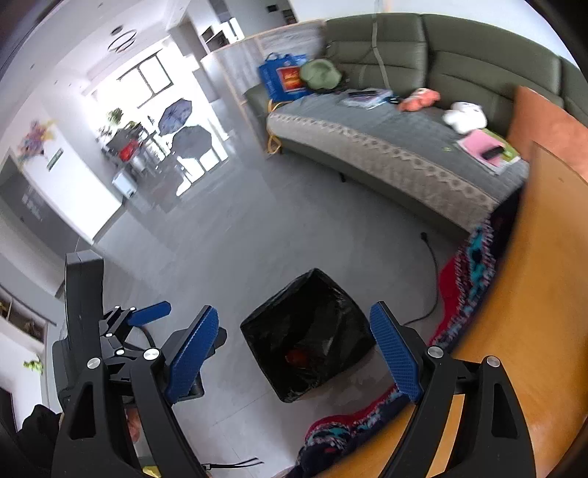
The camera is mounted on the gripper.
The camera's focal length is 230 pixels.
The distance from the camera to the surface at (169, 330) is 105.8 centimeters.
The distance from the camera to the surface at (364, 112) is 87.0 centimeters.
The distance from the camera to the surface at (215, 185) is 176.0 centimeters.
